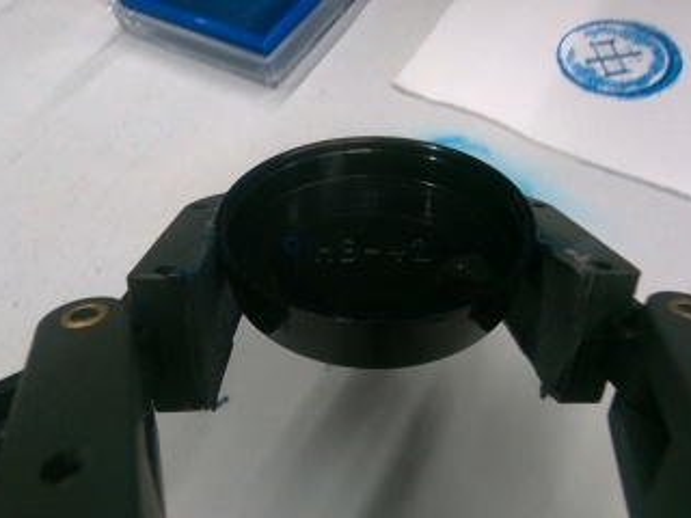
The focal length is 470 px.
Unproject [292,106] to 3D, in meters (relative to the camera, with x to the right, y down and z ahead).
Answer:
(-0.020, -0.058, 0.177)

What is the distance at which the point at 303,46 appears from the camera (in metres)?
0.19

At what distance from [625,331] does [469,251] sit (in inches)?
1.12

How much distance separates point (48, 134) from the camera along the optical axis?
183 millimetres

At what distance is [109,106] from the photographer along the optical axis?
18.7 cm

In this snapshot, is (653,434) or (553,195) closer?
(653,434)

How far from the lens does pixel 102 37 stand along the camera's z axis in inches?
8.23

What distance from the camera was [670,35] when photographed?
0.17 m

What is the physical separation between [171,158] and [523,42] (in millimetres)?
142

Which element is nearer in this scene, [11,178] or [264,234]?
[264,234]

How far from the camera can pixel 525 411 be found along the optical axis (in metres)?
0.12

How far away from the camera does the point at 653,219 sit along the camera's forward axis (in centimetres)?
14.0

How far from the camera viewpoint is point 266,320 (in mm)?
70

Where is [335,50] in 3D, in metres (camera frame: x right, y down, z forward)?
(-0.004, -0.085, 0.190)

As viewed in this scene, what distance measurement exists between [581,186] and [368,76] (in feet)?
0.29

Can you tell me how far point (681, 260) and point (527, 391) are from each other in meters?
0.06

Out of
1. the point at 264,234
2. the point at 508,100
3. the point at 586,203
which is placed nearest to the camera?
the point at 264,234

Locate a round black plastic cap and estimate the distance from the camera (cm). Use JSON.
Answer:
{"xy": [376, 253], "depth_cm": 8.8}
